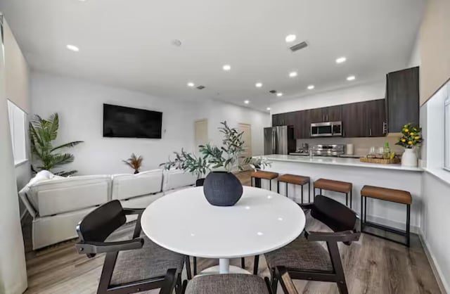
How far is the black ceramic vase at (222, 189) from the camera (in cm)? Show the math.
Endpoints: (203, 189), (243, 189)
Real size ~ 30.7 cm
Size in the image = 243 - 203 = 40 px
Focal length ~ 180 px
Depth = focal length * real size / size in the image = 180 * 30.7 / 40 = 138.2 cm
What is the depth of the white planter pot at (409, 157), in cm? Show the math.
Endpoints: (409, 148), (409, 167)
Real size ~ 25.2 cm
Size in the image = 167 - 148 = 19 px
Depth = focal length * real size / size in the image = 180 * 25.2 / 19 = 238.7 cm
